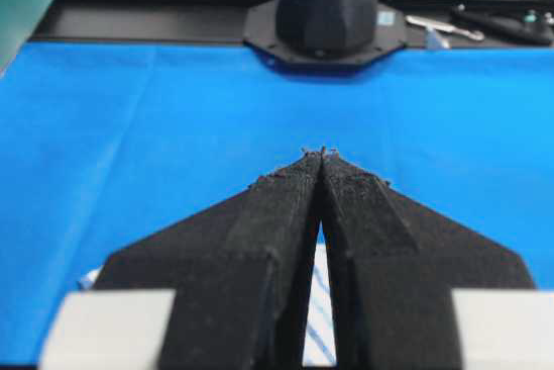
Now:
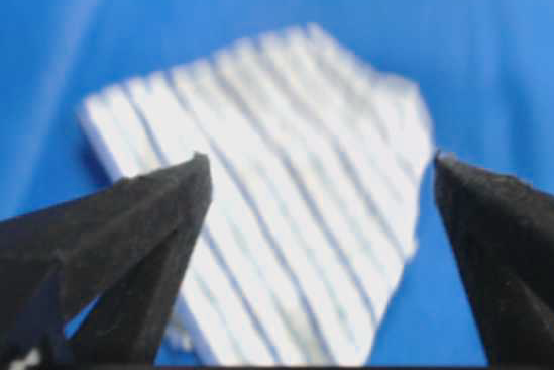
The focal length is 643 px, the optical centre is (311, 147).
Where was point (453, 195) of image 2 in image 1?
on the gripper
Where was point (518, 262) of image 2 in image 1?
on the gripper
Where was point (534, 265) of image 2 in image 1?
on the gripper
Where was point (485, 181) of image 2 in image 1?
on the gripper
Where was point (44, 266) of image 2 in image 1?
on the gripper
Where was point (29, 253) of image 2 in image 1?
on the gripper
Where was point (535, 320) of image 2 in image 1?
on the gripper
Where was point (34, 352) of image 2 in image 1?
on the gripper
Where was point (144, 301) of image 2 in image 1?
on the gripper
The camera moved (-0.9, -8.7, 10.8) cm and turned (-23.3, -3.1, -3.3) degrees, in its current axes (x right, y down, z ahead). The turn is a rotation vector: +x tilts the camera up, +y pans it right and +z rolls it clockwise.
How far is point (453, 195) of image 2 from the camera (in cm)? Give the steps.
Match in image 1: it moves with the camera, so can't triangulate
Depth: about 14.8 cm
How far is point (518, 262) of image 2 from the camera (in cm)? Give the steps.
Match in image 1: it moves with the camera, so can't triangulate
Depth: about 11.2 cm
